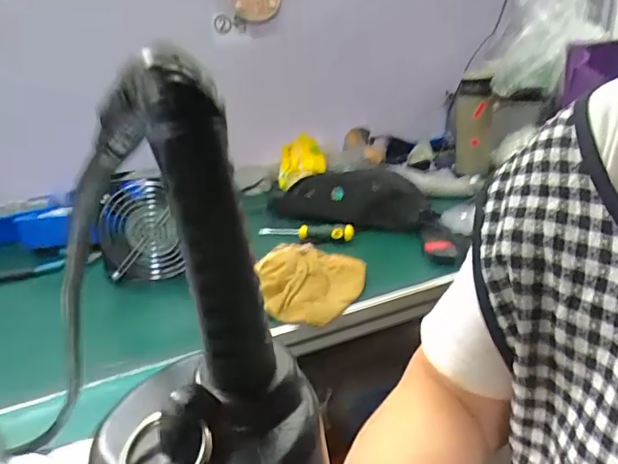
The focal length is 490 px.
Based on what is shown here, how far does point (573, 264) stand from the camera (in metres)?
0.234

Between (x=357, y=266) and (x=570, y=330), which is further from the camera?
(x=357, y=266)

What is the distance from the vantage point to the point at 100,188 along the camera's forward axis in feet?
2.074

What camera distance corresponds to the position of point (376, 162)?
1125mm

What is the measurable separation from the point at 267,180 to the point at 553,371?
81.2 cm

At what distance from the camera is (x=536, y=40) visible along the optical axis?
0.997 m

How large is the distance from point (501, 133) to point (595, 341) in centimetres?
83.0

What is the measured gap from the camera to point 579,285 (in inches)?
9.18

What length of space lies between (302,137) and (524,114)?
1.488 feet

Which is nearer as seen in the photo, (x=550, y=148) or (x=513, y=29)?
(x=550, y=148)

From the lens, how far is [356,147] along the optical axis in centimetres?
109.7

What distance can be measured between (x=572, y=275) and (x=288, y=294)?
376mm

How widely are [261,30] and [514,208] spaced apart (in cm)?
89.2

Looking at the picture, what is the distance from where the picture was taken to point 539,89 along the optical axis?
0.989 metres

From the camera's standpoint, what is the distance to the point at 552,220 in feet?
0.797

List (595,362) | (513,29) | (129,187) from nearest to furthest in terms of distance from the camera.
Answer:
1. (595,362)
2. (129,187)
3. (513,29)

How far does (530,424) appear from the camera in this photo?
27.3cm

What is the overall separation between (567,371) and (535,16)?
957 millimetres

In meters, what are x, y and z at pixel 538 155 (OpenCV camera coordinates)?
(0.123, -0.041, 0.261)

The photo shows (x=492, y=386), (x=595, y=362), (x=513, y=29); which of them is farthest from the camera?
(x=513, y=29)

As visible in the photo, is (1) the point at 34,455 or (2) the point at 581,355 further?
(1) the point at 34,455

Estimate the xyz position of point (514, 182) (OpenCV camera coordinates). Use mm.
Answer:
(115, -28, 272)

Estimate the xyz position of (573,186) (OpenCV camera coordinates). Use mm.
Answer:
(129, -22, 238)
